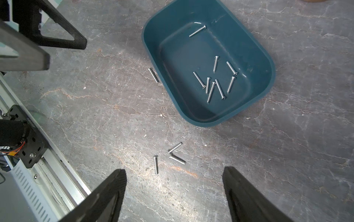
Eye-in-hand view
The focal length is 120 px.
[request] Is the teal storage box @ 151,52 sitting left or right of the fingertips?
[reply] left
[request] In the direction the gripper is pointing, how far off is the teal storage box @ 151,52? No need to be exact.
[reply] about 220 mm
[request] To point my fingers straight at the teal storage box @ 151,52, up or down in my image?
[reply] up
